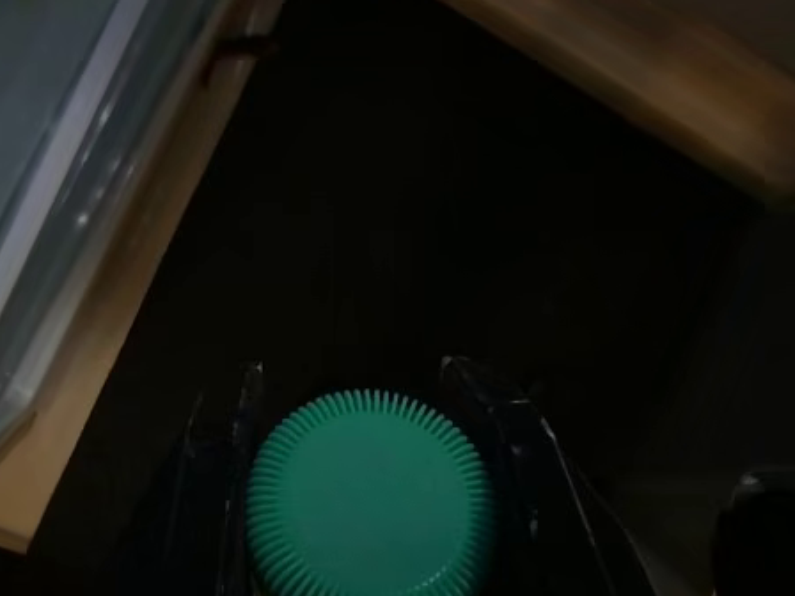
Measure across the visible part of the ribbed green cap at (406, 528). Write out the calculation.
Actual size ≈ 2.6 cm
Edge pixels: (247, 528), (494, 528)
Size in the image = 494 − 247 = 247 px
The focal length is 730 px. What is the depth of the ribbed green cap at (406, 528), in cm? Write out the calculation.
Distance = focal length × actual size / size in the image = 730 × 2.6 / 247 = 7.7 cm
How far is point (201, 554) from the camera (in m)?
0.068
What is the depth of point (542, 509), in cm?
7.3
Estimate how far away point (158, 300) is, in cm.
63.1
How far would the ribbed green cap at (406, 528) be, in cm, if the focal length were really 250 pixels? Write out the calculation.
Distance = focal length × actual size / size in the image = 250 × 2.6 / 247 = 2.6 cm
